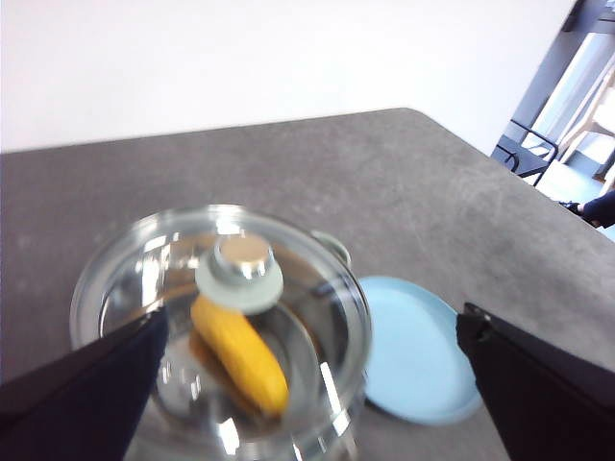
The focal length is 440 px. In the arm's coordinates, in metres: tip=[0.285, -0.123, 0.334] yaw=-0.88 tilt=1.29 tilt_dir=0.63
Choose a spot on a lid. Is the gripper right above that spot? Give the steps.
Lid: at (222, 318)
Going straight down, the gripper lands: below the image
Offset right in the image: about -0.041 m
Offset up in the image: about 0.190 m
Image right, in the arm's axes = (cos(yaw), sin(yaw)) = (cos(-0.88), sin(-0.88)) = (0.637, -0.771)
Image up, in the arm's axes = (-sin(yaw), cos(yaw)) = (0.771, 0.637)
Move = offset right * image right + offset up * image up = -0.041 * (0.637, -0.771) + 0.190 * (0.771, 0.637) = (0.120, 0.153) m
Goal = tip + move = (0.285, -0.123) + (0.120, 0.153) = (0.405, 0.030) m
Distance to move = sqrt(0.120^2 + 0.153^2) = 0.194 m
Lined up (within 0.02 m)? 0.194 >= 0.02, so no
